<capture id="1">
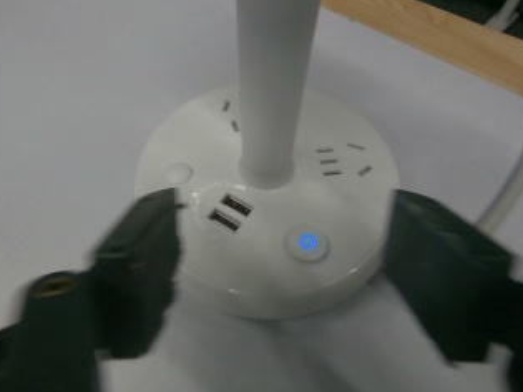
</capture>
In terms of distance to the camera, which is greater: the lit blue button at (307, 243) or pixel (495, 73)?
pixel (495, 73)
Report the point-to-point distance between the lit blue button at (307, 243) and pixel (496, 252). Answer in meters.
around 0.075 metres
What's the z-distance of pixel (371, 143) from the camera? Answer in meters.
around 0.168 metres
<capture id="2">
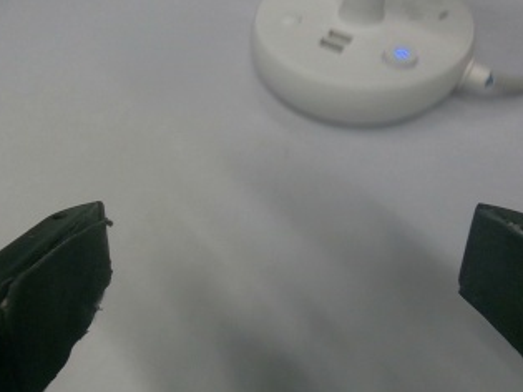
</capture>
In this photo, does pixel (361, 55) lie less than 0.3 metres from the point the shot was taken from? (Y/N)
Y
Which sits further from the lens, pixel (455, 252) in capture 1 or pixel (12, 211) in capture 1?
pixel (12, 211) in capture 1
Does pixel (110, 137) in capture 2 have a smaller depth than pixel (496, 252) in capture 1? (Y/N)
N
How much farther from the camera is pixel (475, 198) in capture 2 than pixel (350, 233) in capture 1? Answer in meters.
0.027 metres
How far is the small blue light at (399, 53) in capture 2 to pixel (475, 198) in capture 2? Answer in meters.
around 0.077 metres
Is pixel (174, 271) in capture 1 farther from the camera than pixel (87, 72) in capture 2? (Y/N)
N
